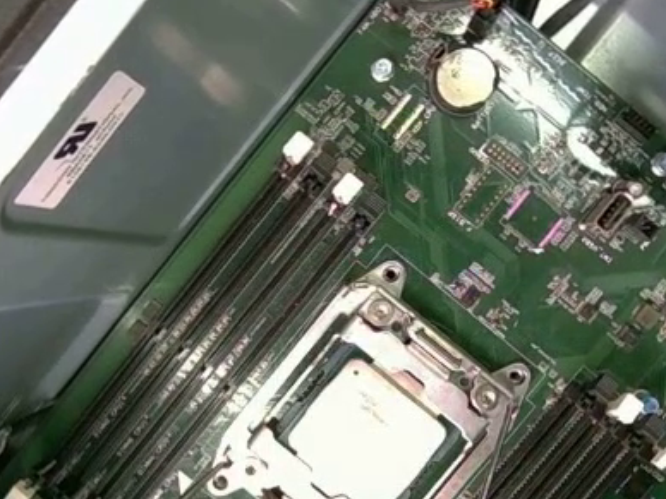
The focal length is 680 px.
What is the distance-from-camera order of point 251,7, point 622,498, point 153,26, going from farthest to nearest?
1. point 622,498
2. point 251,7
3. point 153,26

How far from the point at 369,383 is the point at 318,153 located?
0.078 metres

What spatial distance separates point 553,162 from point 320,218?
0.082 meters

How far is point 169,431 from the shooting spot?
23.4 cm

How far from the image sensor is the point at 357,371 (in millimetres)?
225

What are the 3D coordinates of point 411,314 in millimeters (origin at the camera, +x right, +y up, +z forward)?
(26, -22, 227)

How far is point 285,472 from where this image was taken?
22.7 centimetres

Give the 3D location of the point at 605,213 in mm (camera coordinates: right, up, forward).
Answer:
(92, 12, 228)

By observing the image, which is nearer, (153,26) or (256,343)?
(153,26)

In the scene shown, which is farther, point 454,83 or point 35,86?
point 454,83

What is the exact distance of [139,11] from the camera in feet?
0.288

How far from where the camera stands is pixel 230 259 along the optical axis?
0.764 ft

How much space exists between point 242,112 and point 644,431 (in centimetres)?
16.6

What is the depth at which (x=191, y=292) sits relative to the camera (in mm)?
234

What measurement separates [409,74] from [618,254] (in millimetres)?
94

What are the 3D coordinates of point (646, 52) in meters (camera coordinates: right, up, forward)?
(0.112, 0.071, 0.243)

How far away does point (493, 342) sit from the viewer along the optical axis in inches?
9.10

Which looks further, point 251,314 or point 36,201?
point 251,314

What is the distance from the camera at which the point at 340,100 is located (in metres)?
0.233

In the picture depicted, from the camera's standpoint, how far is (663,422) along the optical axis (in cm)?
22.6

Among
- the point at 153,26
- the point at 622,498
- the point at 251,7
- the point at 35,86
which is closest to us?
the point at 35,86

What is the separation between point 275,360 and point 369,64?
106 millimetres

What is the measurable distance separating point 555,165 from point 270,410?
5.05 inches
